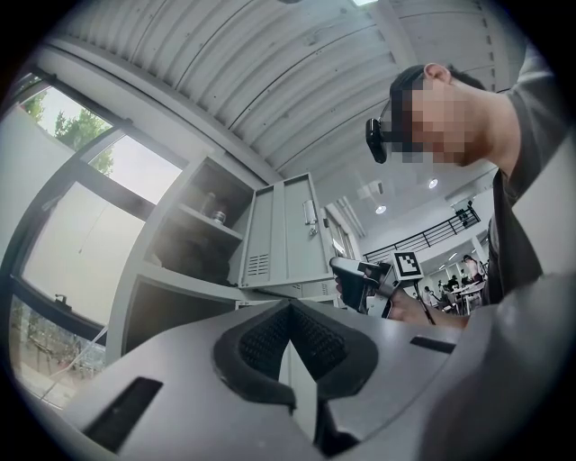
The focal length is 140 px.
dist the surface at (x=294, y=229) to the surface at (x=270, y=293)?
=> 0.22 m
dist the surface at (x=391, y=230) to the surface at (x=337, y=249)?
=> 3.59 m
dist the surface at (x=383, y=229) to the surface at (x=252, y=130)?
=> 6.48 m
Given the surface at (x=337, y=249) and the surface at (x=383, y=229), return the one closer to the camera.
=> the surface at (x=337, y=249)
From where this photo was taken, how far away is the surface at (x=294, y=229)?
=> 0.41 m
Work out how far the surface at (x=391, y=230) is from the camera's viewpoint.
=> 5.16 m
